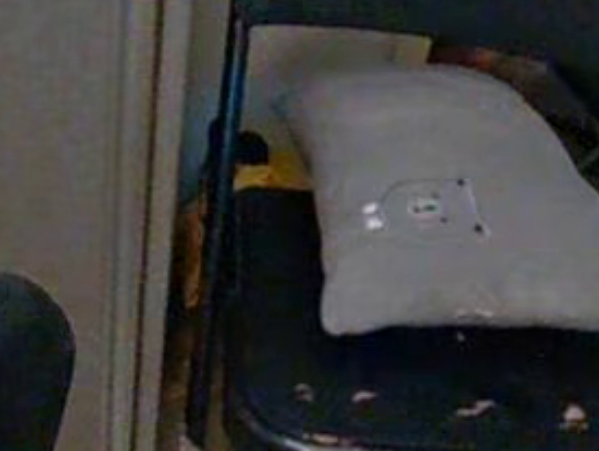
the pillow located at (475, 227) distance to camera: 681 millimeters
the point at (133, 140)–the point at (547, 33) distance: 386 millimeters
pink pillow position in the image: not in frame
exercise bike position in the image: exercise bike not found
how much farther the point at (140, 275) is than the point at (25, 356): 543 millimeters
